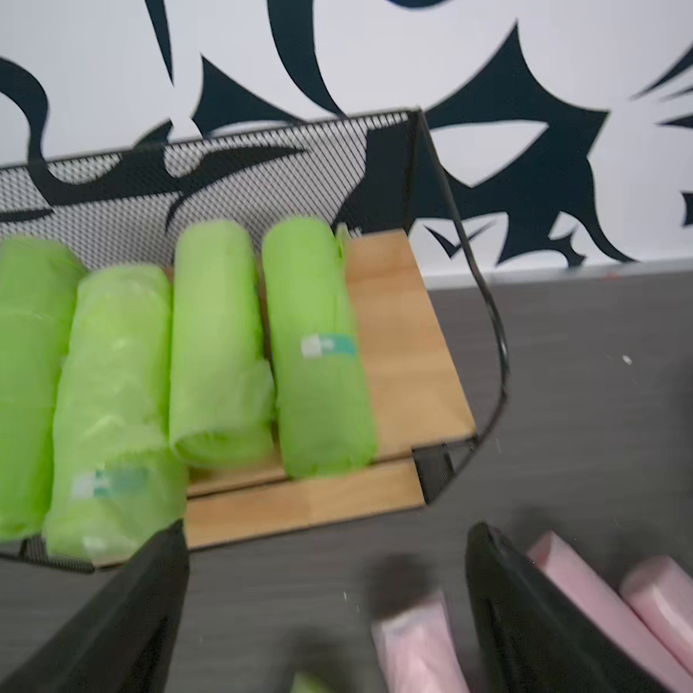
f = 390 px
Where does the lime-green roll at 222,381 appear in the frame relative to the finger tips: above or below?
above
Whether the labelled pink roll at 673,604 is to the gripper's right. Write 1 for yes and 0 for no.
1
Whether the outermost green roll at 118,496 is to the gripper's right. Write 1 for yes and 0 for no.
0
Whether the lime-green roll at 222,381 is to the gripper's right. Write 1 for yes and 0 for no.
0
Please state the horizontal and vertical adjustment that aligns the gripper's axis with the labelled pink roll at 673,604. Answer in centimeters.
right: 24.4 centimeters and down: 19.0 centimeters
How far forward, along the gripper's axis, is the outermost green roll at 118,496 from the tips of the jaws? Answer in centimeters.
5.1 centimeters
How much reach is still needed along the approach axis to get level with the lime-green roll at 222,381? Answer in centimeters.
8.9 centimeters
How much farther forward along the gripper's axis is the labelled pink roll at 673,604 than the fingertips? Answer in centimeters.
9.7 centimeters
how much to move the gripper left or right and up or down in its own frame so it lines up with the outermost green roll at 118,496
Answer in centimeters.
left: 8.2 centimeters and down: 3.9 centimeters
